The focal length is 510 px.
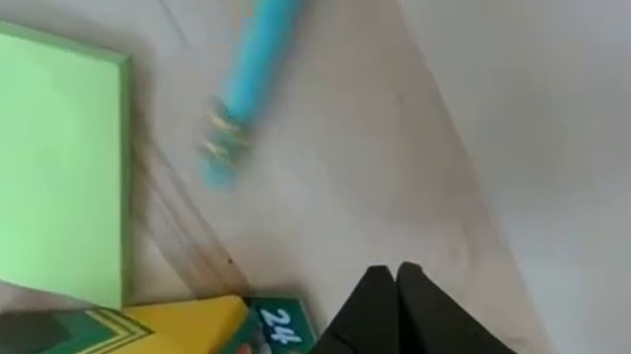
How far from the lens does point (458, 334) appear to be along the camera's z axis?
0.235 feet

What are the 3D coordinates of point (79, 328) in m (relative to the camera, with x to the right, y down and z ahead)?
(-0.068, 0.044, 0.148)

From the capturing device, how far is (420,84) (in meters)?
0.098

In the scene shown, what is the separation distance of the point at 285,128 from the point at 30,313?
11.2 centimetres

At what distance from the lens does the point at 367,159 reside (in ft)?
0.355

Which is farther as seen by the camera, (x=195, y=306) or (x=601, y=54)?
(x=195, y=306)

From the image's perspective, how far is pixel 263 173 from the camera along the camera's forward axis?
0.383ft

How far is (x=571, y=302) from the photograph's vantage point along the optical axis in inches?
4.35

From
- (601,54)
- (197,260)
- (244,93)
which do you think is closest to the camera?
(601,54)

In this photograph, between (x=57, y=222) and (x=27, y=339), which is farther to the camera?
(x=27, y=339)

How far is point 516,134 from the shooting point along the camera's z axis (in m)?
0.097

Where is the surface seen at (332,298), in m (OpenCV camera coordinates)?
(0.005, 0.031, 0.129)

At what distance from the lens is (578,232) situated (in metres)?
0.103

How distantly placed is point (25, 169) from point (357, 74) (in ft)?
0.266

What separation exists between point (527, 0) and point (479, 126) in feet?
0.078

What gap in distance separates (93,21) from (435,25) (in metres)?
0.071

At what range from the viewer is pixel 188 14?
10.4 cm

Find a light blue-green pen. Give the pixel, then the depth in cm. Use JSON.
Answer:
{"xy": [268, 27], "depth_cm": 10.1}
